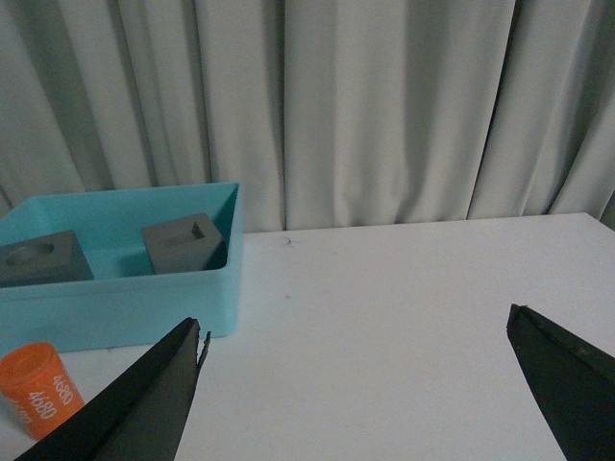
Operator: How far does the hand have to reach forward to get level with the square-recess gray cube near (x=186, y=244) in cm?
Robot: approximately 32.5 cm
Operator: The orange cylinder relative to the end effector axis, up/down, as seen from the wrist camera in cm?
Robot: 19.6 cm down
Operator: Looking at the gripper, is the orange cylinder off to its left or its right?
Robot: left
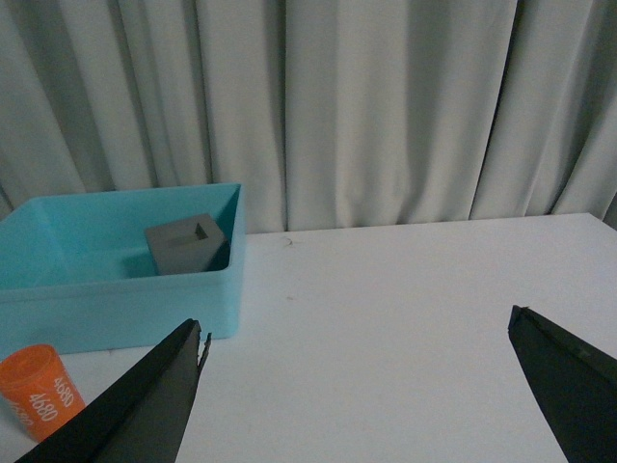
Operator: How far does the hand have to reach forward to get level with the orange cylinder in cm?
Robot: approximately 13.2 cm
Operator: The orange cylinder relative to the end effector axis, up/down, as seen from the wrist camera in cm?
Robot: 20.4 cm down
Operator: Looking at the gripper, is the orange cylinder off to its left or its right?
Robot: left
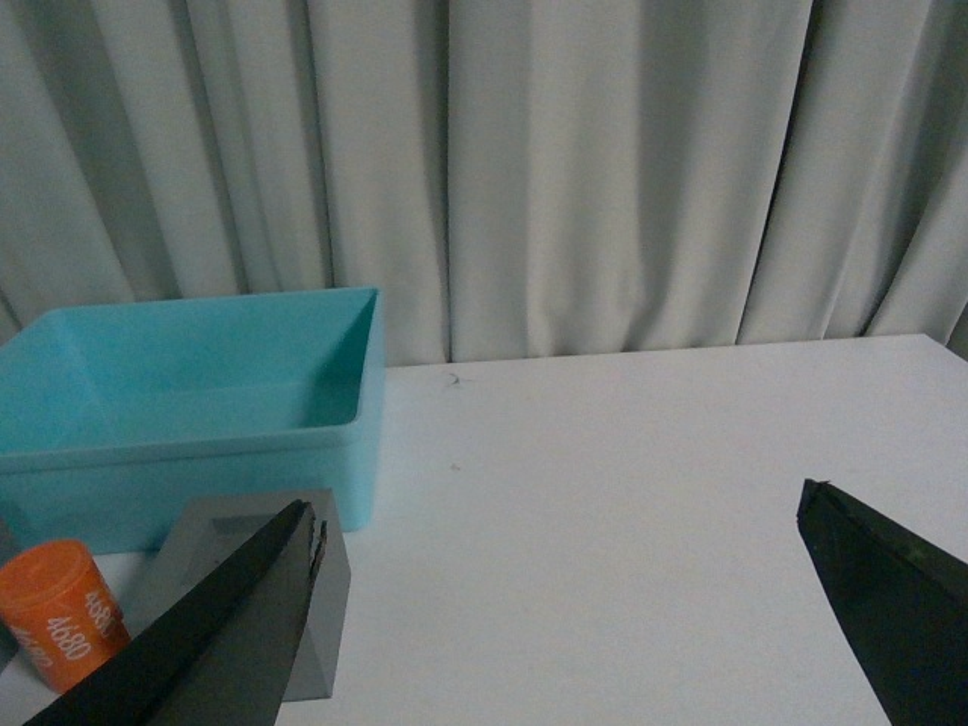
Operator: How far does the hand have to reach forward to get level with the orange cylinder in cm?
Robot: approximately 13.2 cm
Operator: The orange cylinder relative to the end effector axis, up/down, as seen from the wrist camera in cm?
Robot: 19.6 cm down
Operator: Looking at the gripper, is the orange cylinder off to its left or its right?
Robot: left
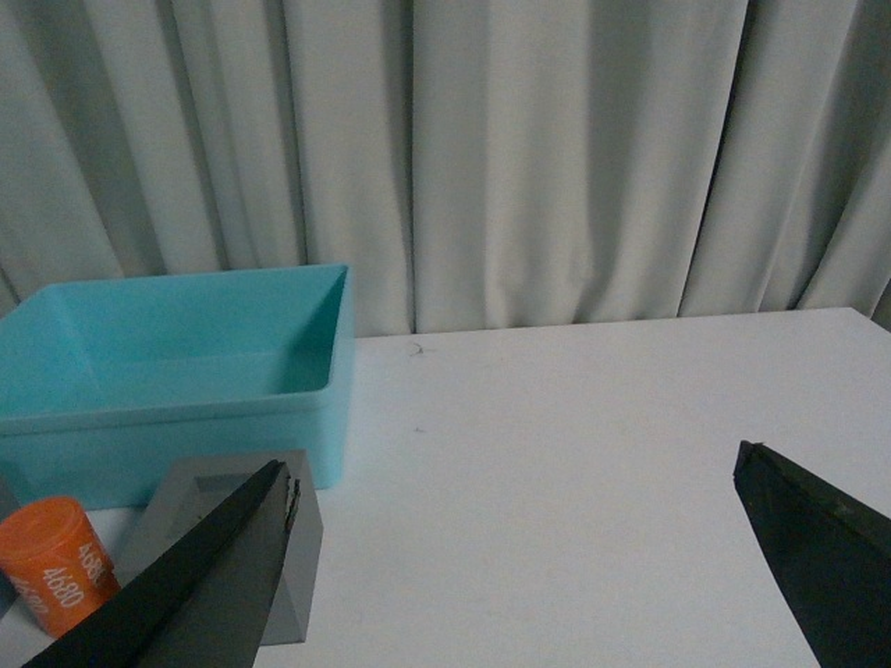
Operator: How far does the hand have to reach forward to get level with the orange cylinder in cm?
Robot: approximately 13.2 cm
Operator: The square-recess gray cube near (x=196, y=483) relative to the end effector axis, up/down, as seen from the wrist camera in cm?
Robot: 18.7 cm down
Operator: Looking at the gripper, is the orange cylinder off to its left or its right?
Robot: left
